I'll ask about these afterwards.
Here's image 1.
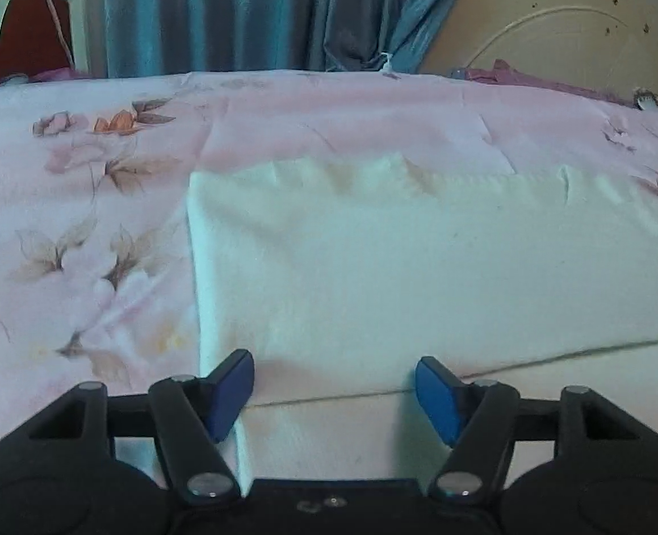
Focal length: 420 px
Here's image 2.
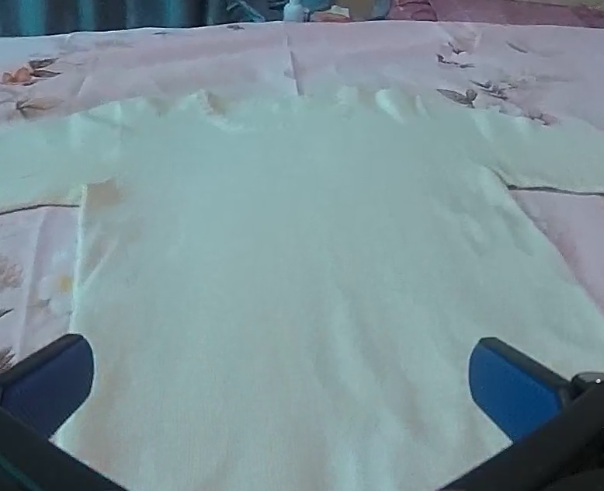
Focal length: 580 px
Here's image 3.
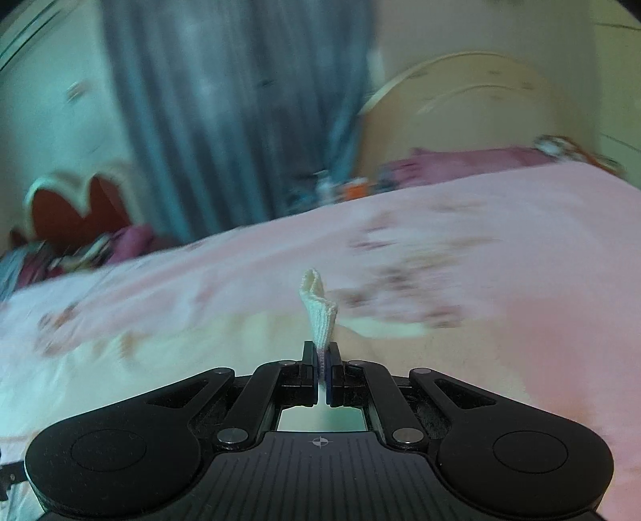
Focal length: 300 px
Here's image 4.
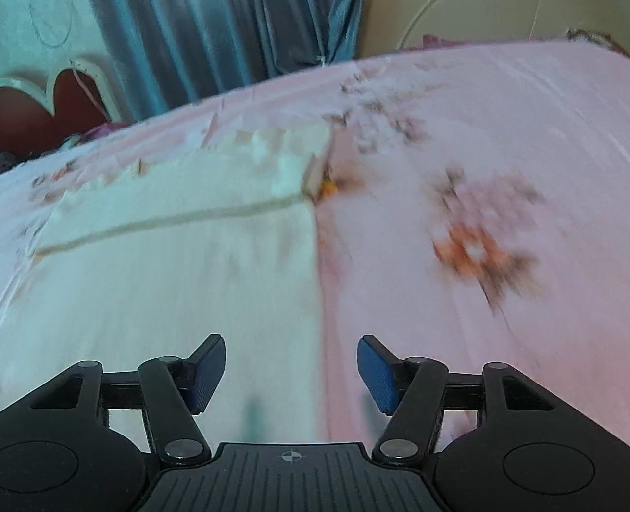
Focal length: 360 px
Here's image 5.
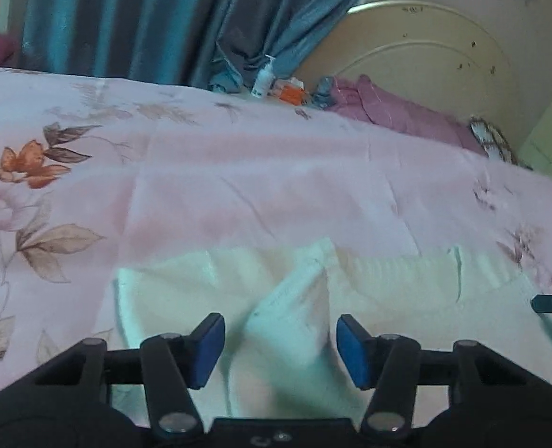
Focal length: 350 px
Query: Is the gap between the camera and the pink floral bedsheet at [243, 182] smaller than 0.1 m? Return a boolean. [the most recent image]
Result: False
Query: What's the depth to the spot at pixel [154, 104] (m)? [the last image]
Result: 0.298 m
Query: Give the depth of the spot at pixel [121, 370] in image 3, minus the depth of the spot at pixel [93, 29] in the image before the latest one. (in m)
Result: -0.984 m
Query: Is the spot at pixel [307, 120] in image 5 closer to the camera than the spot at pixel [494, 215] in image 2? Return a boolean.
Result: True
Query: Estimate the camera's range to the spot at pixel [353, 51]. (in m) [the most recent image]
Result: 1.440 m
